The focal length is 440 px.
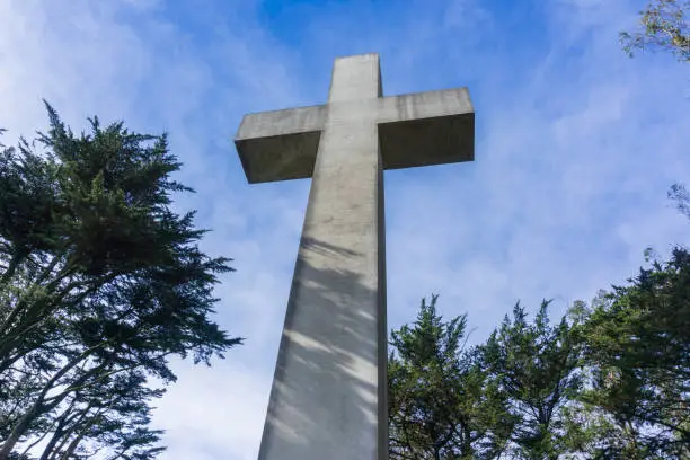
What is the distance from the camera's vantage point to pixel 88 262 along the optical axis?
32.5ft

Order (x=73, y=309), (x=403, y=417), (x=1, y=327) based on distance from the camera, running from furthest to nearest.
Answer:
(x=403, y=417) > (x=73, y=309) > (x=1, y=327)

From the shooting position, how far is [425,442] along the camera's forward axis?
17.1m

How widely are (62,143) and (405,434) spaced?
15270 millimetres

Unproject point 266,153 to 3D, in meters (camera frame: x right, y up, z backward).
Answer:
(-0.86, 0.84, -4.81)

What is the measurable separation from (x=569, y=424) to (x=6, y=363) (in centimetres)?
1729

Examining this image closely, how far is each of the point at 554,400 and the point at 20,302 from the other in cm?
1797

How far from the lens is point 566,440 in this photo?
1505cm

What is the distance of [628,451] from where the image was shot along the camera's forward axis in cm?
1343

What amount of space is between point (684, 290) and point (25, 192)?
50.5 feet

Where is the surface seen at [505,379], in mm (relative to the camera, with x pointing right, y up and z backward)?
(6761, -6287, -18375)

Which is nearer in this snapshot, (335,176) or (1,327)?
(335,176)

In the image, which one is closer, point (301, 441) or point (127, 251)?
point (301, 441)

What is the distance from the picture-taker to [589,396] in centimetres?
1541

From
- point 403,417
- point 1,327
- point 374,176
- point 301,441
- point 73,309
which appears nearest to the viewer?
point 301,441

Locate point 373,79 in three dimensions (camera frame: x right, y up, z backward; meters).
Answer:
(0.34, 1.76, -5.10)

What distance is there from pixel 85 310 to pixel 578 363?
702 inches

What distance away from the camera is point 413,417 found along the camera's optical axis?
56.7 ft

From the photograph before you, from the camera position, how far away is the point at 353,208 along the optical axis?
12.0ft

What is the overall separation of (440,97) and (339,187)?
1700 millimetres

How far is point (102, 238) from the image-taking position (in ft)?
31.2

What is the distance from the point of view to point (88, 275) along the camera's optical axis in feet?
34.5

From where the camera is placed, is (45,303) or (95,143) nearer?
(45,303)
